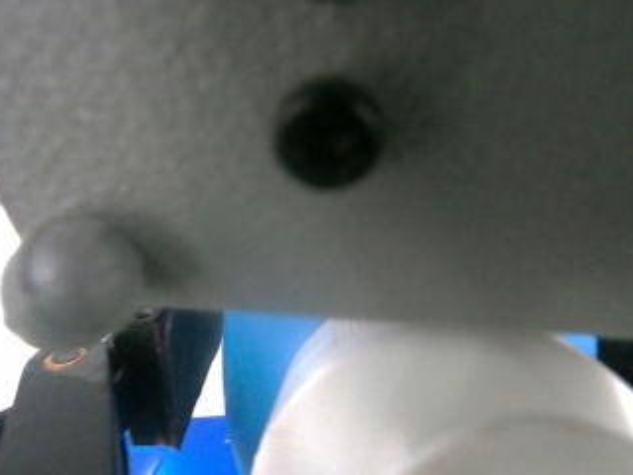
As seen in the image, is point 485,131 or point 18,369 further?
point 18,369

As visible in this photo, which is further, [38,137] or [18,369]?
[18,369]

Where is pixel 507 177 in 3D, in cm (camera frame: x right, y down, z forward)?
(2.1, -0.6, 4.6)

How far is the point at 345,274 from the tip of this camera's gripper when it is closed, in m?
0.059

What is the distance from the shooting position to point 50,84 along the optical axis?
1.75 inches

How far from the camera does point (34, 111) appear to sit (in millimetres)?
46

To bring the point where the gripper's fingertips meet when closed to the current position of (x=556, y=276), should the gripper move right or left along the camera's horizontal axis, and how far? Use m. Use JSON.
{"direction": "right", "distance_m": 0.021}

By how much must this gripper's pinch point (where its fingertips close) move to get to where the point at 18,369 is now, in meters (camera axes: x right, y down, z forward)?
(-0.244, 0.096, 0.221)

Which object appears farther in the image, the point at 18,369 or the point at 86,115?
the point at 18,369

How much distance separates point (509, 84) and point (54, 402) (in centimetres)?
8.0

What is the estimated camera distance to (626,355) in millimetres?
81

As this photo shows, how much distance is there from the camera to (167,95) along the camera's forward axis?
44 millimetres

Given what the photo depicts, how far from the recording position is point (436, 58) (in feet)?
0.133

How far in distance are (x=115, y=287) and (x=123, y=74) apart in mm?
25

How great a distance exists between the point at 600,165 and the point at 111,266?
0.185ft

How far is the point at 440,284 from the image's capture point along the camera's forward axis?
54 mm

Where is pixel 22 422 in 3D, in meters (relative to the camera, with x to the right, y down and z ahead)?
(-0.046, 0.029, 0.067)

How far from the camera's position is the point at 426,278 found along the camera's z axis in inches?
2.12

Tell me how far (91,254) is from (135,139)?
1.5 cm

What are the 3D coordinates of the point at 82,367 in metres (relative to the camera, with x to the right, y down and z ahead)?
(-0.041, 0.023, 0.075)

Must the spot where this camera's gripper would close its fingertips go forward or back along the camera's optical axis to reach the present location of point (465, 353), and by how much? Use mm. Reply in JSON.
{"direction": "back", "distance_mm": 54}

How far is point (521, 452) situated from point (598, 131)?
0.038 m

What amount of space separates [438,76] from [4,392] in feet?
1.369

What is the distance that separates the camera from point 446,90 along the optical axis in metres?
0.042

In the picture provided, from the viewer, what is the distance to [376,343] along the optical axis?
0.064 metres
